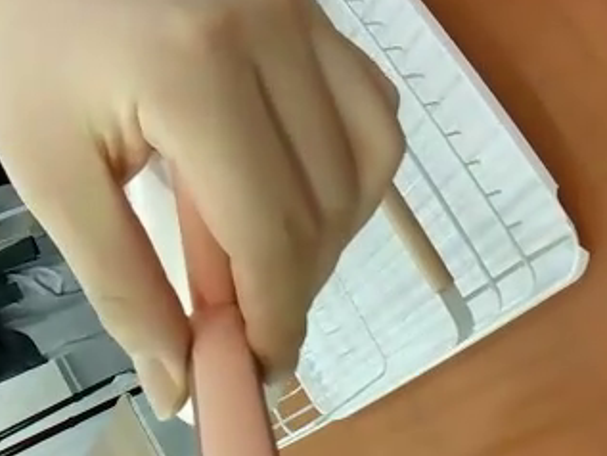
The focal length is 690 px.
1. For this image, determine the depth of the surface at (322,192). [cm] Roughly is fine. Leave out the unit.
19
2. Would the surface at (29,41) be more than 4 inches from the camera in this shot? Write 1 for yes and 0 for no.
1
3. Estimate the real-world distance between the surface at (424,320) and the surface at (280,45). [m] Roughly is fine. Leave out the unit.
0.47
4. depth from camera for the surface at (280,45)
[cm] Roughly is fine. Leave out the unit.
18
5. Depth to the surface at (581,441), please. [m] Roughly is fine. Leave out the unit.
0.51
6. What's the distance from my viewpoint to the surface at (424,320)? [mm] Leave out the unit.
618
